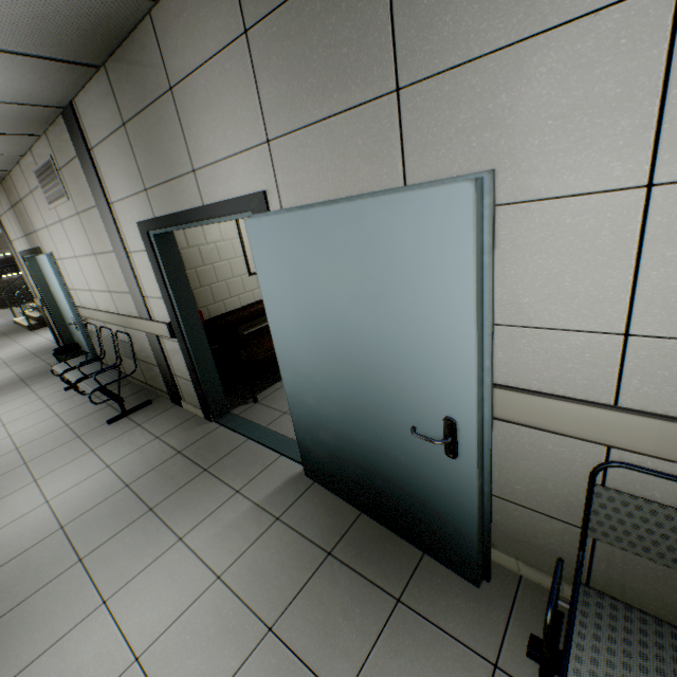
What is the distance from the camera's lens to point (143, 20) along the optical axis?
213 cm

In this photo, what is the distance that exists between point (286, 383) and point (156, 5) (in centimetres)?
245

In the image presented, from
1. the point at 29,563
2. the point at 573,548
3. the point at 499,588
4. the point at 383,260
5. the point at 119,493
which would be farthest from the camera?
the point at 119,493

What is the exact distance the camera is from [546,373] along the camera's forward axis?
4.65ft

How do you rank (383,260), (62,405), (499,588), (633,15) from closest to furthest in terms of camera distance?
(633,15), (383,260), (499,588), (62,405)

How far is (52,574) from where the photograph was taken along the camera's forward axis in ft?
7.65

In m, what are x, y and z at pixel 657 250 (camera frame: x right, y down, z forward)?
(1.01, -0.28, 1.07)

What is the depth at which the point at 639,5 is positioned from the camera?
91 cm

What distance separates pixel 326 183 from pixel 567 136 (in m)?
1.04

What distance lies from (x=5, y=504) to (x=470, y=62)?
4.69 m

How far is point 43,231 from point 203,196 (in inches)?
185

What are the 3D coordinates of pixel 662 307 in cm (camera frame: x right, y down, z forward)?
(106, -10, 111)

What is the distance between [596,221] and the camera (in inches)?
44.6

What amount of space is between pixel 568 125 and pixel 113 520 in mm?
3688

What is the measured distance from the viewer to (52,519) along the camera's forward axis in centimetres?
281

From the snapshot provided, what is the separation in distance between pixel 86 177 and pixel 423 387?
4022 millimetres

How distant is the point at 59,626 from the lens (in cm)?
200

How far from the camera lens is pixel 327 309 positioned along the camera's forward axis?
184cm

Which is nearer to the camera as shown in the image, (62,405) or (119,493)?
(119,493)

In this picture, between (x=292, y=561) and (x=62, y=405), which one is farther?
(x=62, y=405)

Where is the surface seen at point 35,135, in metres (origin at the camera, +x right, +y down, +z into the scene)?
(-3.41, -2.28, 3.81)

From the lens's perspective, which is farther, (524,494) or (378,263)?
(524,494)

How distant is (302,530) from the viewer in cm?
236
